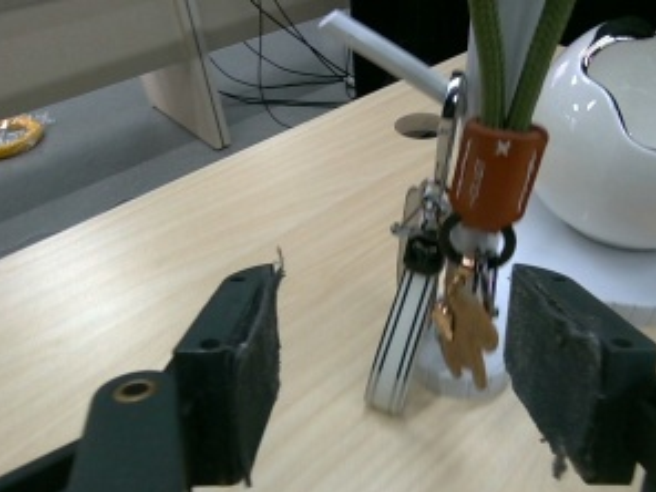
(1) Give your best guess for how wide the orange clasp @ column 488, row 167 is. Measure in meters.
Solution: 0.024 m
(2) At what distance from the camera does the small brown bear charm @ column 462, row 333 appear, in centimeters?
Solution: 18.7 cm
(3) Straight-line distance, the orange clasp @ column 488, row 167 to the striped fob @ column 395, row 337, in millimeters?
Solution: 88 mm
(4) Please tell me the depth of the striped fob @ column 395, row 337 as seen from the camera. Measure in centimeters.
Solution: 20.4 cm
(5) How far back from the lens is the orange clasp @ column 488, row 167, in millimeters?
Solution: 144 mm
